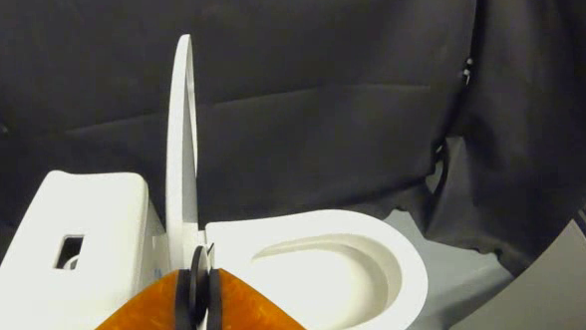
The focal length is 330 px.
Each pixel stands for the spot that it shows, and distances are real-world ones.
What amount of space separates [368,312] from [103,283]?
487 millimetres

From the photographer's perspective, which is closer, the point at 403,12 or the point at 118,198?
the point at 118,198

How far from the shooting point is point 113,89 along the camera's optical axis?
1.917 ft

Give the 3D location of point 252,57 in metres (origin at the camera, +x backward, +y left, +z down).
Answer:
(-0.675, 0.079, -0.268)

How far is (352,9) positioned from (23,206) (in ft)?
3.377

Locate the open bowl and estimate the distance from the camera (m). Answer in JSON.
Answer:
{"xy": [341, 272], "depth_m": 0.658}

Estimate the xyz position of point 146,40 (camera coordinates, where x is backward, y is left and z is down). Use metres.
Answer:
(-0.556, 0.277, -0.286)

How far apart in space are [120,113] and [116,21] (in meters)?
0.231

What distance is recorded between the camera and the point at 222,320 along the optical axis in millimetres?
100

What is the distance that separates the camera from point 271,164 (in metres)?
0.881

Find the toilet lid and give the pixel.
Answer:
(181, 142)

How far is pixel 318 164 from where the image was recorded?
951 mm

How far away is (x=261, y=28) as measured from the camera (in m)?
0.642

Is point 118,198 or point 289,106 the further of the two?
point 289,106

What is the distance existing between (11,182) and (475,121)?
4.708ft

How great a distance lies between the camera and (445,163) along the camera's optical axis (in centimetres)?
117.4

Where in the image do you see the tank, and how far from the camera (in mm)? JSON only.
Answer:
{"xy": [72, 256], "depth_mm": 338}

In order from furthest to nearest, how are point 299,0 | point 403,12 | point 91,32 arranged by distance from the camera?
point 403,12 → point 299,0 → point 91,32

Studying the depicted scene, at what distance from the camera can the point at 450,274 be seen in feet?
3.293

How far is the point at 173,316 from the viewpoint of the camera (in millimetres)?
98
